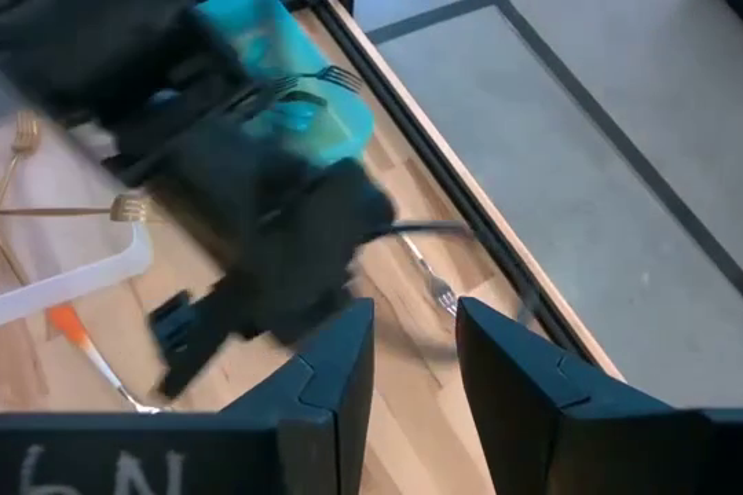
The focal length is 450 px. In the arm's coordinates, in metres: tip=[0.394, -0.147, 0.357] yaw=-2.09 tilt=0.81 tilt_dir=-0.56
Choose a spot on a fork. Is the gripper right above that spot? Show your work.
Fork: pixel (442, 293)
Where the gripper would land: (377, 421)
Gap right in the picture ≈ 0.068 m
Gap up in the picture ≈ 0.130 m
Picture right, in the arm's axes = (cos(yaw), sin(yaw)) = (cos(-2.09), sin(-2.09)) = (-0.496, -0.868)
Picture up, in the arm's axes = (-sin(yaw), cos(yaw)) = (0.868, -0.496)
Move = gap right × picture right + gap up × picture up = 0.068 × (-0.496, -0.868) + 0.130 × (0.868, -0.496) = (0.079, -0.124) m
New position = tip + move = (0.394, -0.147) + (0.079, -0.124) = (0.473, -0.271) m
Distance to move = √(0.079² + (-0.124)²) = 0.147 m
Lined up (within 0.02 m)? 0.147 ≥ 0.02, so no
